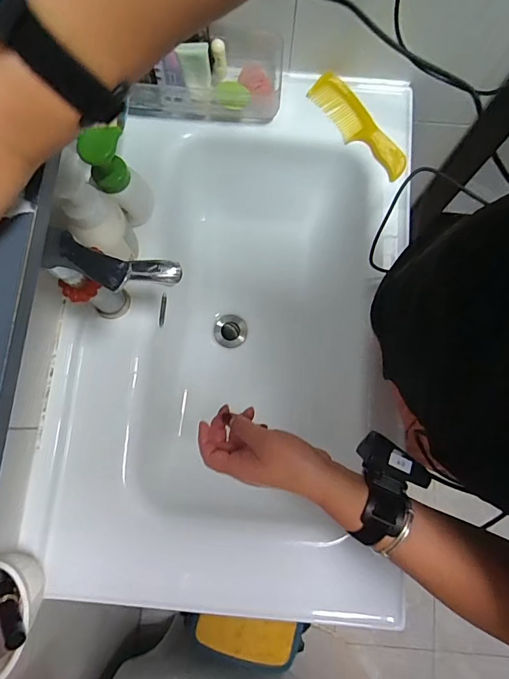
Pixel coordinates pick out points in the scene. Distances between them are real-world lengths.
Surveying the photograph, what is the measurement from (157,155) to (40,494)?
53.4 cm

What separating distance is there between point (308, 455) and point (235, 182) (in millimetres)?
515

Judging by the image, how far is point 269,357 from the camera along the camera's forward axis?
76.3cm

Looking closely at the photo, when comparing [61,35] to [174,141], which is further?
[174,141]

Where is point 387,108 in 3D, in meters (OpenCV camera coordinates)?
(0.218, -0.378, 0.693)

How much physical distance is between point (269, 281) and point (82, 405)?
1.250 feet

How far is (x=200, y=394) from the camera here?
0.72 m

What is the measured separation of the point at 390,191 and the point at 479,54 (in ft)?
0.95

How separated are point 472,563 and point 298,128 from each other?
64.8 cm

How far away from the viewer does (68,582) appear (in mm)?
535

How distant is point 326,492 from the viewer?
393mm

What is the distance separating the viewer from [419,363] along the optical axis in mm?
559

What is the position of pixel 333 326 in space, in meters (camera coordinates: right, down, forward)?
(0.141, -0.024, 0.753)

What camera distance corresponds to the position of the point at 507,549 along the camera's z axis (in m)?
0.41

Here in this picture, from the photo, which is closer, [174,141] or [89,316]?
[89,316]

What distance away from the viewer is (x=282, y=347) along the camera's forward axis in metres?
0.77

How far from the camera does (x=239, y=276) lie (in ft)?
2.56

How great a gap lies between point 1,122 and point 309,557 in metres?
0.59

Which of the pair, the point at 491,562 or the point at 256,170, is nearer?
the point at 491,562

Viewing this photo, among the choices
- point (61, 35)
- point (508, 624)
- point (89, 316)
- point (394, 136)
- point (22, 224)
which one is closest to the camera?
point (61, 35)

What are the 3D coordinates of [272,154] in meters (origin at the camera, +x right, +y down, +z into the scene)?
(0.030, -0.312, 0.713)

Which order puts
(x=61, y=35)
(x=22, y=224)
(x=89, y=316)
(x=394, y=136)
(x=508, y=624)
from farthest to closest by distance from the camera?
(x=394, y=136) > (x=89, y=316) > (x=508, y=624) > (x=22, y=224) > (x=61, y=35)

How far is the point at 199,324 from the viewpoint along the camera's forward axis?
2.464 feet
